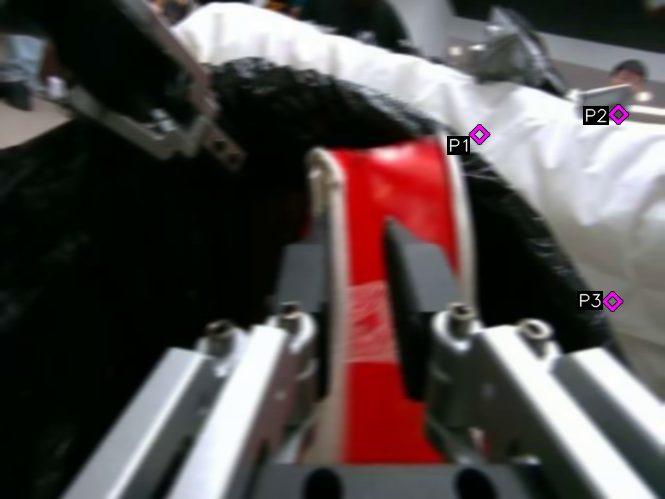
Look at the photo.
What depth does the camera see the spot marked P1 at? Around 0.43 m.
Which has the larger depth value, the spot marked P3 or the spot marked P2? The spot marked P2.
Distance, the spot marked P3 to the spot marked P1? Around 0.20 m.
